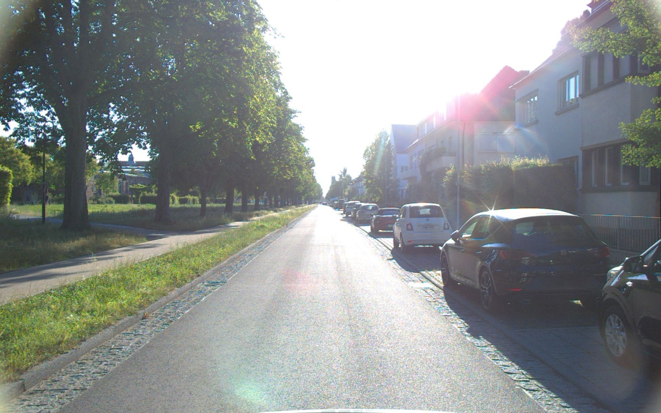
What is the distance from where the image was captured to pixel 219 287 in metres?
10.7

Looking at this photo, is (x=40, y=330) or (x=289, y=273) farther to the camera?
(x=289, y=273)

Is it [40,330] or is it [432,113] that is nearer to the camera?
[40,330]

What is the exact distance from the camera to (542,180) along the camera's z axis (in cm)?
1882

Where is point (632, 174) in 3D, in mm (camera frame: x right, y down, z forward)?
(8622, -795, 16157)

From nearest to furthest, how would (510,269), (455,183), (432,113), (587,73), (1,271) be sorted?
(510,269)
(1,271)
(587,73)
(455,183)
(432,113)

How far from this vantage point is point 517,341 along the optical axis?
6.65 metres

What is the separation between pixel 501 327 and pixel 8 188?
2073 inches

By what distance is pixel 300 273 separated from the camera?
1259cm

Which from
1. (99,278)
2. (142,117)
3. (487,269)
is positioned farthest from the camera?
(142,117)

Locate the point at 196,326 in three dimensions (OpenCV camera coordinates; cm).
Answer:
(-182, 153, 722)

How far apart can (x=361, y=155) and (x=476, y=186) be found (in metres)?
48.7

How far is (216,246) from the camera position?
57.8ft

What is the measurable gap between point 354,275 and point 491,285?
4.51 meters

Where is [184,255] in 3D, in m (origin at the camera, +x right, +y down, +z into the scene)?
(-3.86, 1.26, 14.19)

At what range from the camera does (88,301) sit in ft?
25.5

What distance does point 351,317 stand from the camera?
7.65 m

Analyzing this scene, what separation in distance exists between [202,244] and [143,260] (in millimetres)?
5093

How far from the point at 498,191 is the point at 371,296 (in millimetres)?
14462

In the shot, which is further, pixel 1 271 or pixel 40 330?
pixel 1 271

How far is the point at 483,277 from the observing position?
8.30 meters

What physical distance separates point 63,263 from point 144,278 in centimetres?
402

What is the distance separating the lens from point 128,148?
29603mm
